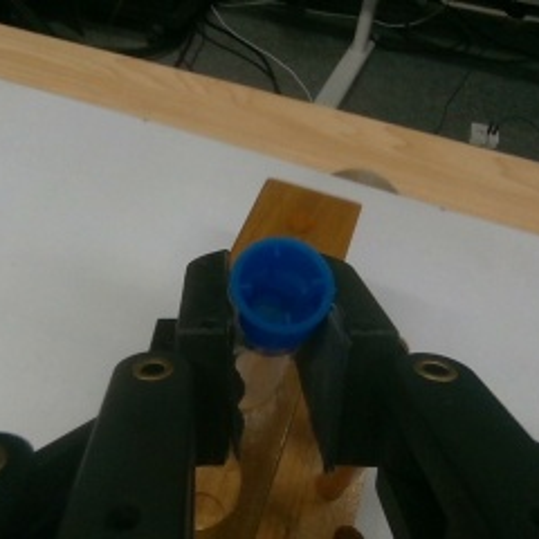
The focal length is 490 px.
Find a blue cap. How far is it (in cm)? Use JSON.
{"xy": [281, 277], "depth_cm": 9.2}
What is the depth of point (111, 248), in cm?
26.7
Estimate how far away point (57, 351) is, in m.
0.228
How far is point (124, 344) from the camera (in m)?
0.231
